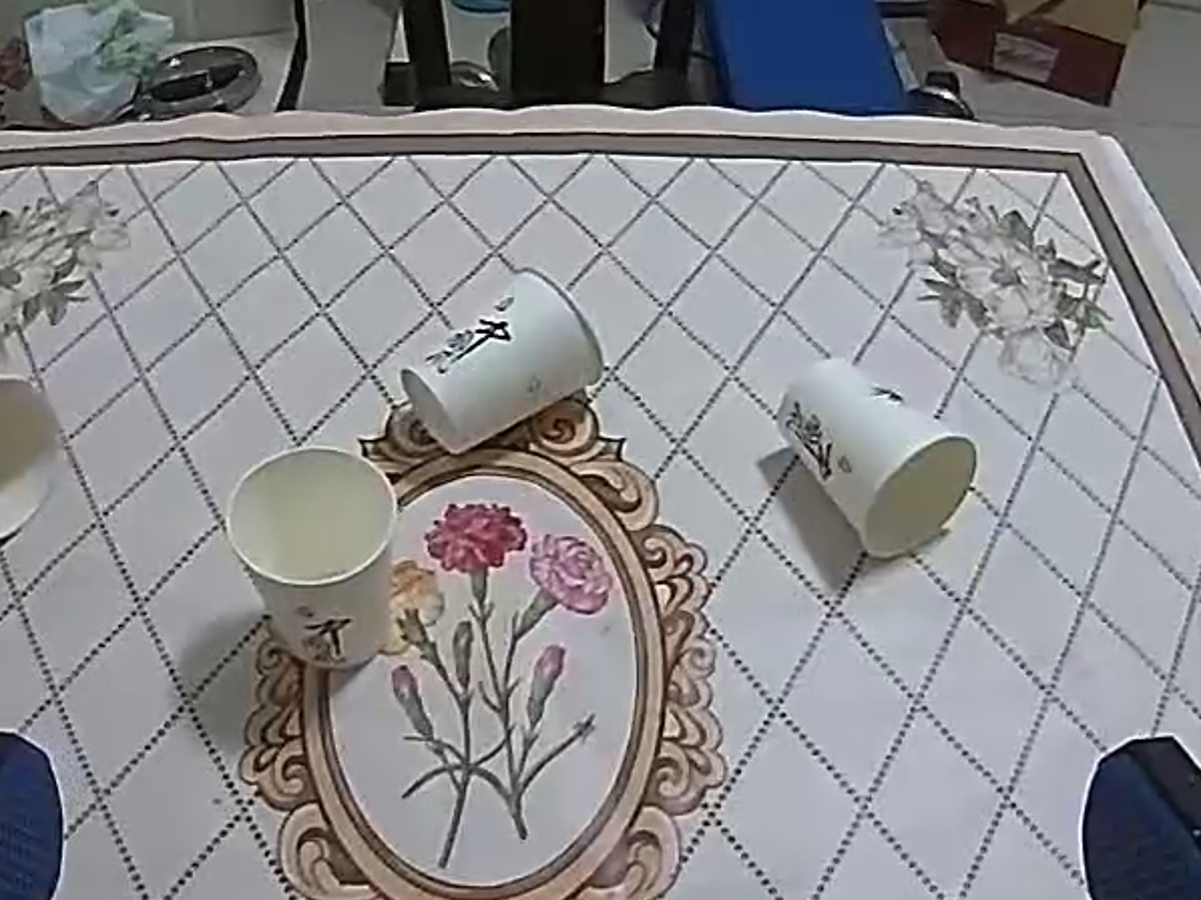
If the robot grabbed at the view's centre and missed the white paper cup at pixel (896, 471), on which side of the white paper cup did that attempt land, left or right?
Left
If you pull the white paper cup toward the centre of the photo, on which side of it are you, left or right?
Left
